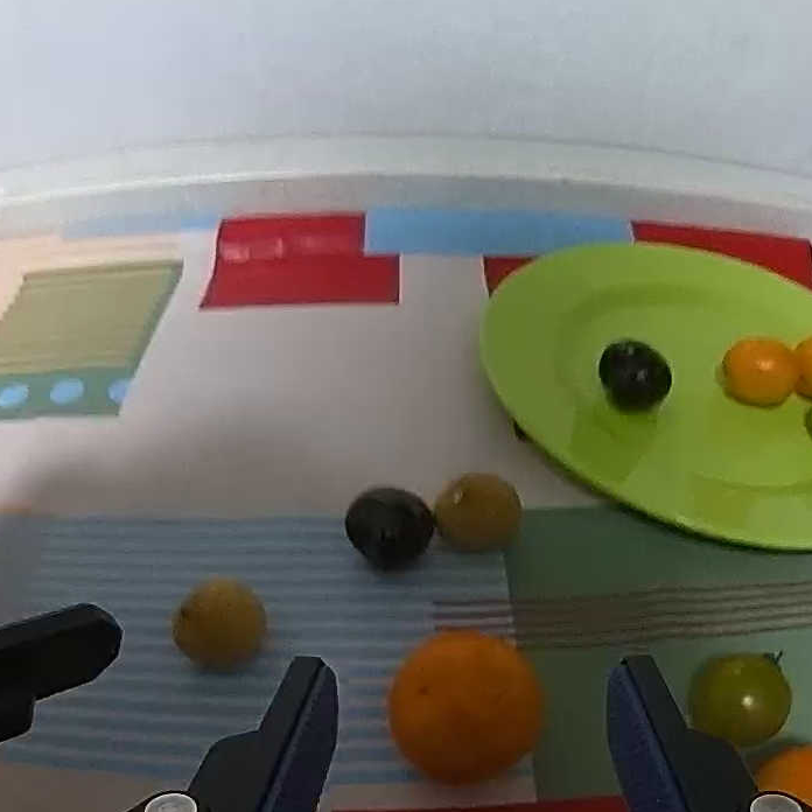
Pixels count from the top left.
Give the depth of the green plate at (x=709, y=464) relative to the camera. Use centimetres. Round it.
28 centimetres.

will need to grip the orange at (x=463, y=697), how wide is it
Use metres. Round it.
0.04 metres.

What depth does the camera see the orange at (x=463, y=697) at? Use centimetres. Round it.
17 centimetres.

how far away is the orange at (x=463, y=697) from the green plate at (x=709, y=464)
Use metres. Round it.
0.16 metres.

